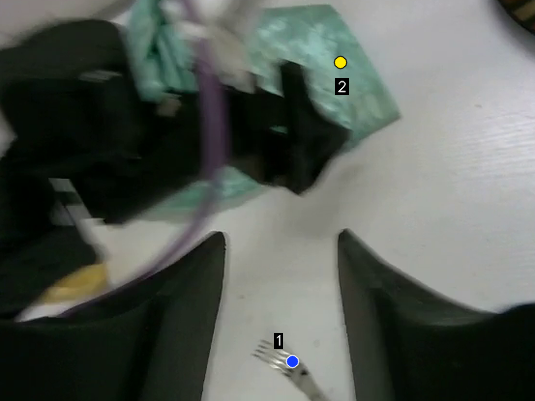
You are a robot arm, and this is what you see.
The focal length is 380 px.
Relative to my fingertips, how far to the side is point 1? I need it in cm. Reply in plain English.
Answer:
Approximately 0.4 cm to the right.
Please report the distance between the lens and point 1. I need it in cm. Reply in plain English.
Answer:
It's about 40.3 cm away.
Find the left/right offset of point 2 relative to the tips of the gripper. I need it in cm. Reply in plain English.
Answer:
Approximately 5.7 cm to the right.
